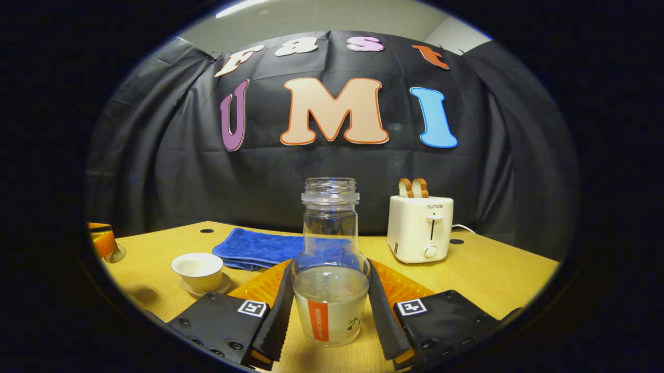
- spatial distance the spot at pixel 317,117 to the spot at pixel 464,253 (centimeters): 64
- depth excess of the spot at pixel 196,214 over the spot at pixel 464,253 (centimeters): 31
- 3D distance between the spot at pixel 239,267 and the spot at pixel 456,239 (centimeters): 63
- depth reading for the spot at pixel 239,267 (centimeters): 27
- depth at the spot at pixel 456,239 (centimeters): 42
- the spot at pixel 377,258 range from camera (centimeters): 36
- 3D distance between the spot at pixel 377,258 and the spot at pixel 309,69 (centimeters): 81
